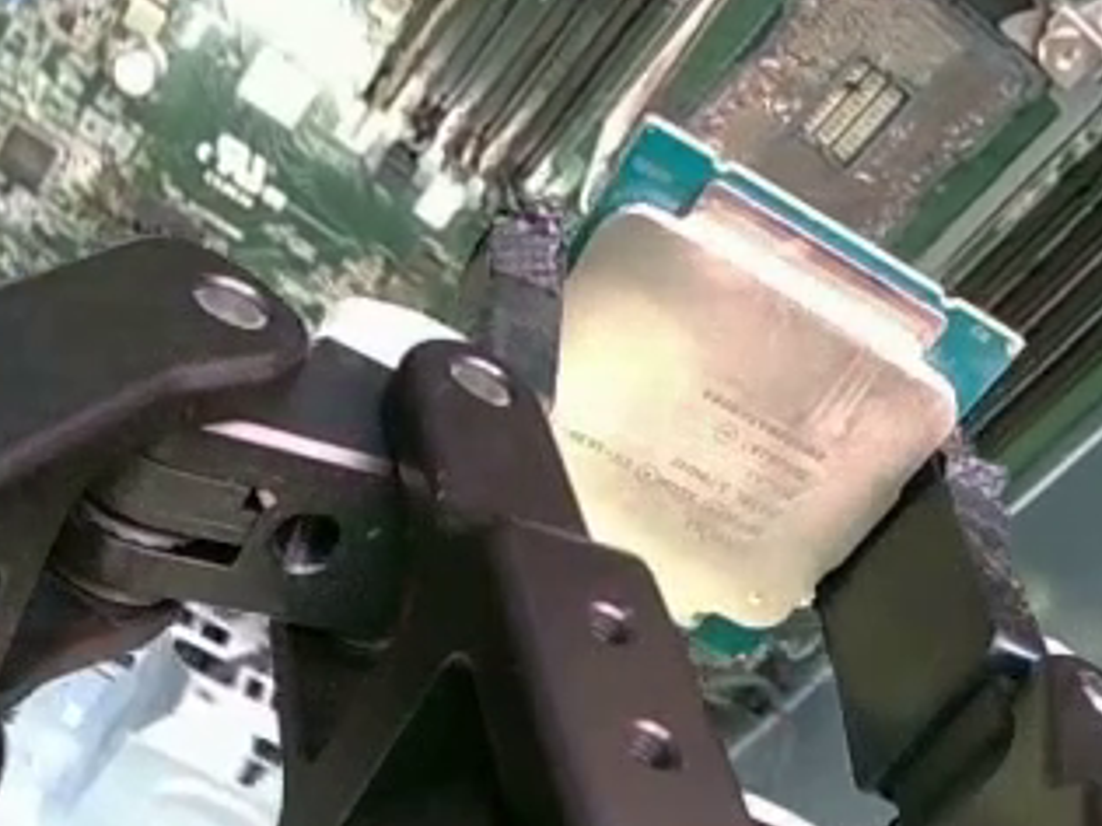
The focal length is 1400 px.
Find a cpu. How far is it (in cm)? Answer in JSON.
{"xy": [743, 428], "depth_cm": 14.6}
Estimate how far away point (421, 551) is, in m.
0.096
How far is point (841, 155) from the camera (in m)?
0.284
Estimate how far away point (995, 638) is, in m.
0.127
